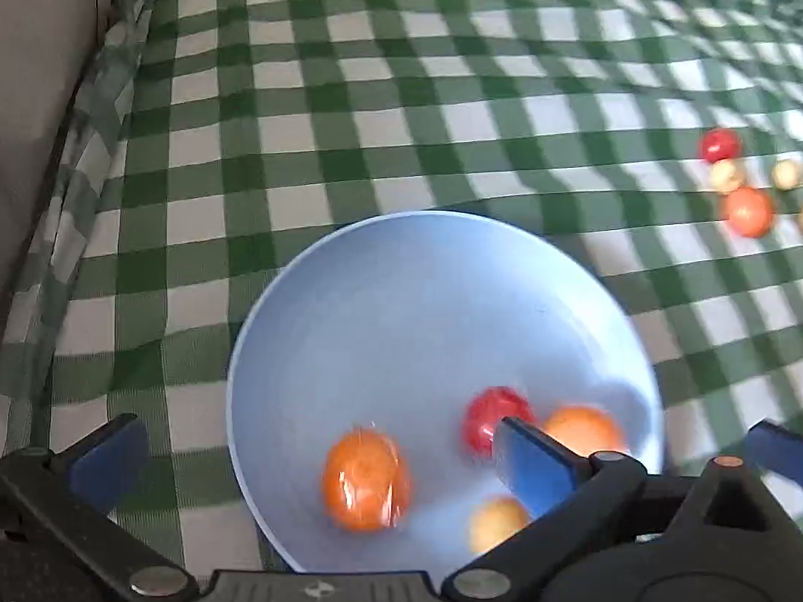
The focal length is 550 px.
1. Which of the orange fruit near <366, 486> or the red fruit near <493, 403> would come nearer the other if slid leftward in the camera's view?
The red fruit
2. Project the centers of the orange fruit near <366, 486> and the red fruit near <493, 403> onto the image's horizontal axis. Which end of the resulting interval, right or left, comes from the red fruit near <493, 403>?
Right
